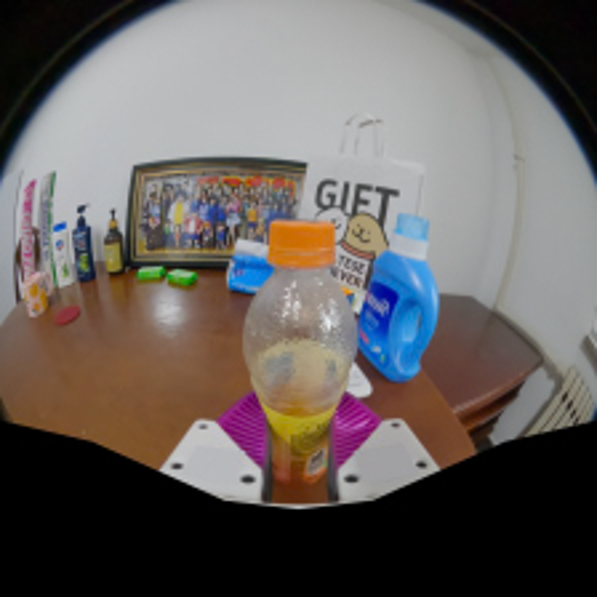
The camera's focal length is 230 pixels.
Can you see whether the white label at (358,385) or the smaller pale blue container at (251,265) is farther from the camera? the smaller pale blue container
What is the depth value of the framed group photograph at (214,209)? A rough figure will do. 25 inches
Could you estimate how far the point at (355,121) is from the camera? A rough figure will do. 25 inches
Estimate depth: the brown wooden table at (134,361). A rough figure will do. 11 inches
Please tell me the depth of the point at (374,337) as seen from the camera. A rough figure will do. 14 inches
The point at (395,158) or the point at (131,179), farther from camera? the point at (395,158)
